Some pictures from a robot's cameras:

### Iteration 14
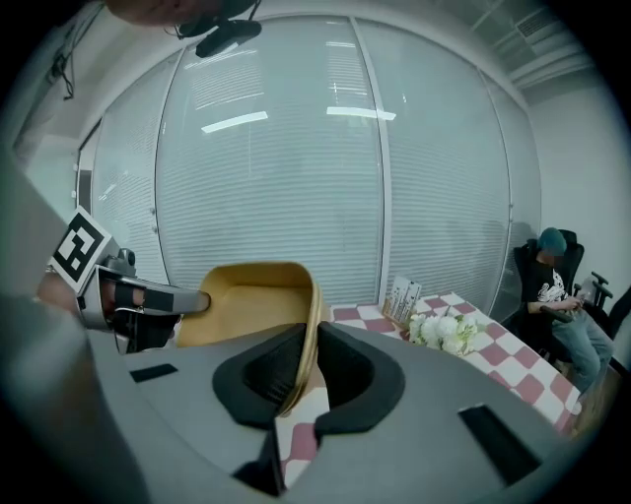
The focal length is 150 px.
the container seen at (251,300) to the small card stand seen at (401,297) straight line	41.9 cm.
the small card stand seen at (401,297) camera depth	39.6 cm.

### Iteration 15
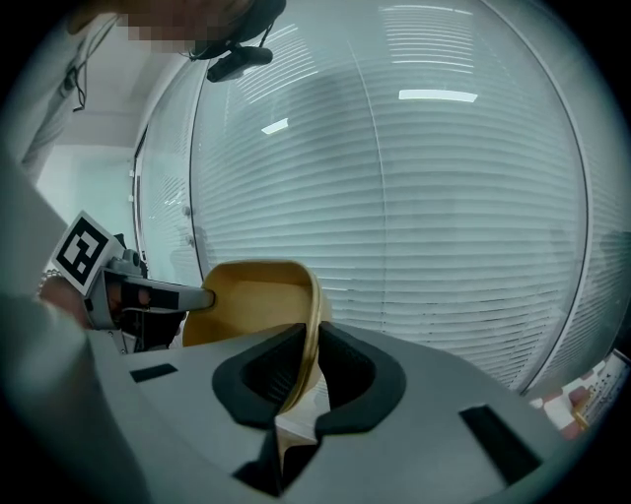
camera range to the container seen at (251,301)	15.5 cm.
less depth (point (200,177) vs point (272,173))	Point (272,173).
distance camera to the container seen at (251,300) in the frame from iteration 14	15.5 cm.
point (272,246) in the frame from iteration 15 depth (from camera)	31.5 cm.
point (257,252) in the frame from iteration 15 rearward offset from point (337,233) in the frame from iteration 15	7.9 cm.
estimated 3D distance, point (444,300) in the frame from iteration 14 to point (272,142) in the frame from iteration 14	91.8 cm.
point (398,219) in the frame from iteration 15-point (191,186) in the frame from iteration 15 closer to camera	Point (398,219) in the frame from iteration 15.
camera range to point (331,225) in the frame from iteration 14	58.3 cm.
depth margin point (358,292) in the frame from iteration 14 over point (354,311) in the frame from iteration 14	18.0 cm.
